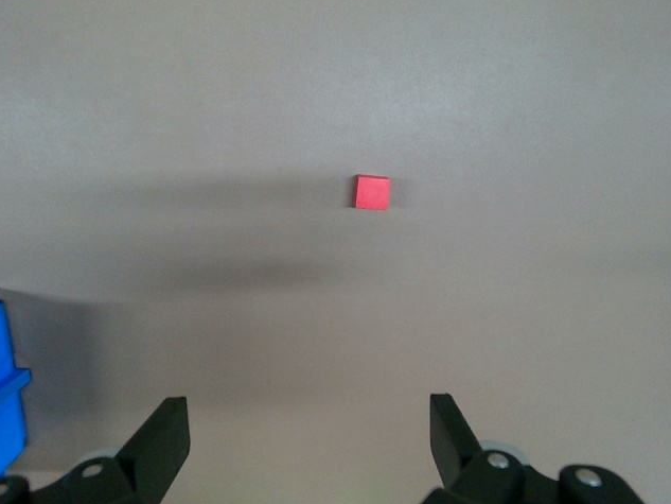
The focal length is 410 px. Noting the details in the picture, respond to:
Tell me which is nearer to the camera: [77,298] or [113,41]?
[113,41]

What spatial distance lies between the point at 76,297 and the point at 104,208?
0.417 ft

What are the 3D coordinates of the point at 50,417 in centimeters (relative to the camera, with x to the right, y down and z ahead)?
(-40.1, 23.2, 57.2)

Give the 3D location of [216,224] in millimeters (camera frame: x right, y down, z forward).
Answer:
(-144, -34, 500)

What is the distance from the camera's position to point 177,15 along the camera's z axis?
44.1 centimetres

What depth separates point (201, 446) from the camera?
58.2cm

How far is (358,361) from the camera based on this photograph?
0.547 metres

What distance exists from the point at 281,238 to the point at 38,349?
36.5cm

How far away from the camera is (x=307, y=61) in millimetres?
453

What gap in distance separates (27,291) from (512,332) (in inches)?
24.87

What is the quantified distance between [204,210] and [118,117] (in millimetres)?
141

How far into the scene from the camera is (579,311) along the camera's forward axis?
529 millimetres

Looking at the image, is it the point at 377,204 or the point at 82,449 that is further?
the point at 82,449

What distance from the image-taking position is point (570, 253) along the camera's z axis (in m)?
0.508

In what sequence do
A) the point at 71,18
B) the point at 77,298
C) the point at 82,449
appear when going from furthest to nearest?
the point at 82,449 → the point at 77,298 → the point at 71,18

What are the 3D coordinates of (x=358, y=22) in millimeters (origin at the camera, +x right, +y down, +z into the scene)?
(25, -248, 442)

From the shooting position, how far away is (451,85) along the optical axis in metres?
0.459

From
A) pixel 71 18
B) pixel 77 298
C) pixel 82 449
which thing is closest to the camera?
pixel 71 18

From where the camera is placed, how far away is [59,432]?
0.579 meters

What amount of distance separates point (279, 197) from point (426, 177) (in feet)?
0.580

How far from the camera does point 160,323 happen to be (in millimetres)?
534

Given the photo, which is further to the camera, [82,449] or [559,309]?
[82,449]

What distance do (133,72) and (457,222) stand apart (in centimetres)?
41.1
